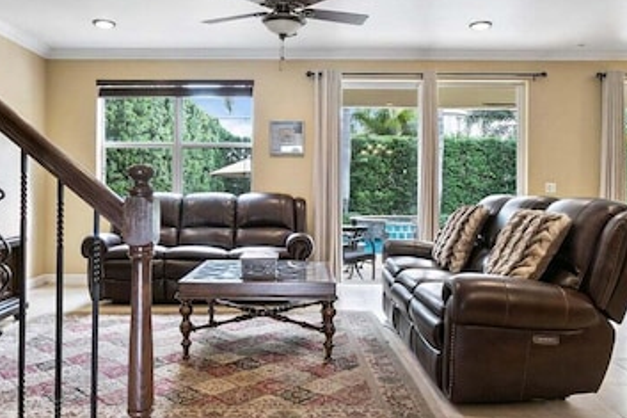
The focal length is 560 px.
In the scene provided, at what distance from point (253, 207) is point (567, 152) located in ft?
11.6

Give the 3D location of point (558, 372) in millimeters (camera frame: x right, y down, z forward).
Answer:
(1224, 803, 2873)

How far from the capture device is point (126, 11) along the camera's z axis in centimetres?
471

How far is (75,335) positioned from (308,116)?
3255mm

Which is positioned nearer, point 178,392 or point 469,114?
point 178,392

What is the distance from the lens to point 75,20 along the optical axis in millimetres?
4996

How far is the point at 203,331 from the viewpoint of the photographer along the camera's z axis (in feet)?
14.0

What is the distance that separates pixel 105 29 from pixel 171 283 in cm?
251

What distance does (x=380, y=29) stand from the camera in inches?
205

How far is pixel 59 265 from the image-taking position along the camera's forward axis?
1.57 metres

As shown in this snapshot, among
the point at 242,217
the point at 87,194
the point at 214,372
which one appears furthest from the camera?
the point at 242,217

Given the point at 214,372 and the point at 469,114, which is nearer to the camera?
the point at 214,372

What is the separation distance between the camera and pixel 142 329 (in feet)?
5.02

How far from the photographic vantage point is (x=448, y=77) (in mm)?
6161

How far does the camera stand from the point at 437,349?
3033mm

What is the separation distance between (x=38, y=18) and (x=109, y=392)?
3.55 m

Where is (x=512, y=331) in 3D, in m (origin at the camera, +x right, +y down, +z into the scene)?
(0.98, 0.59, 2.81)

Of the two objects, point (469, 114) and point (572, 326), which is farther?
point (469, 114)

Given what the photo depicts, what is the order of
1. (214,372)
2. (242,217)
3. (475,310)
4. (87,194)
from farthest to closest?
(242,217) > (214,372) > (475,310) > (87,194)

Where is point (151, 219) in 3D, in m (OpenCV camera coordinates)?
(-0.43, 0.02, 1.52)

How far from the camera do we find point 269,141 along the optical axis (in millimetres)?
6231

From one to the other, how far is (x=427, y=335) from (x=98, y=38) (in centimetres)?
452

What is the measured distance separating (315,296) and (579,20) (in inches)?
141
